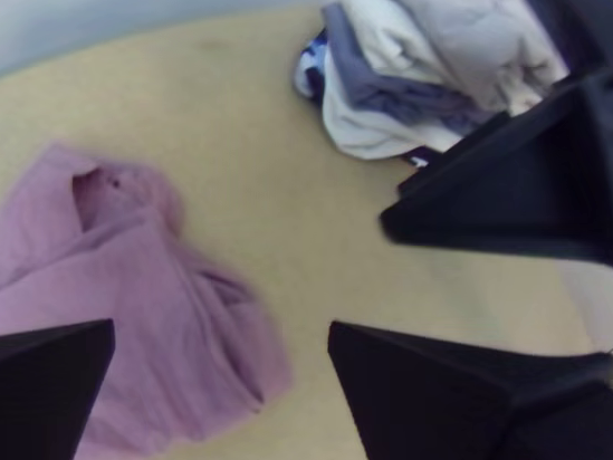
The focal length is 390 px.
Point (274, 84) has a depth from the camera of 35.8 centimetres.
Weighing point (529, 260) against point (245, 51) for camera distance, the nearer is point (245, 51).
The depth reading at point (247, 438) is 20.9 centimetres.
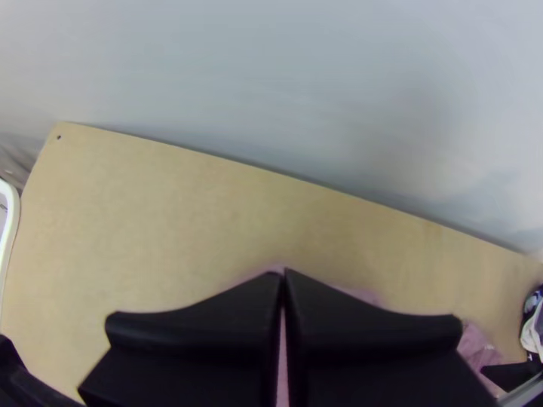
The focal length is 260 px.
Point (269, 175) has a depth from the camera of 31.5 centimetres.
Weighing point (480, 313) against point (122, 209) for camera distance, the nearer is point (122, 209).
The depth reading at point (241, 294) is 7.0 centimetres.
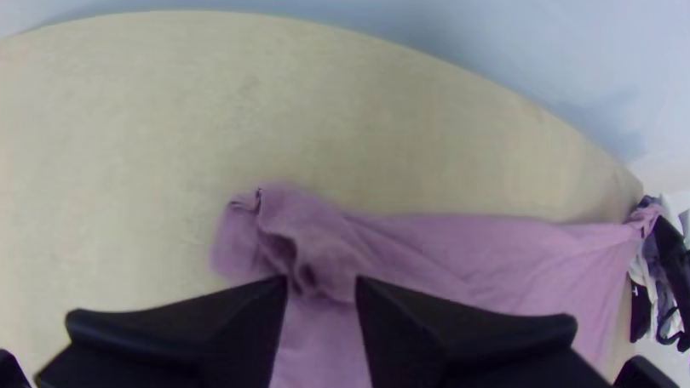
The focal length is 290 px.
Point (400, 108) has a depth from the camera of 21.0 centimetres.
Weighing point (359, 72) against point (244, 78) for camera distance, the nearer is point (244, 78).
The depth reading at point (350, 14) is 21.6 centimetres.
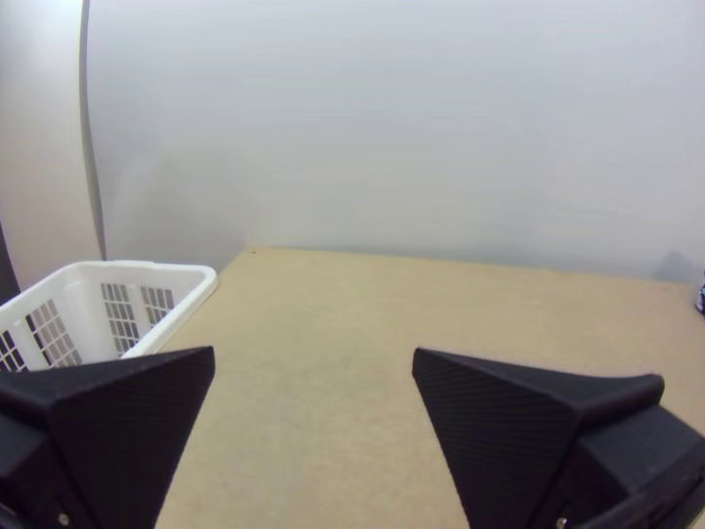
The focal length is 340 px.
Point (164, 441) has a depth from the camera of 6.5 centimetres.
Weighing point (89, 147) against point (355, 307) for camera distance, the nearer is point (355, 307).
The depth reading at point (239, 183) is 56.4 centimetres.
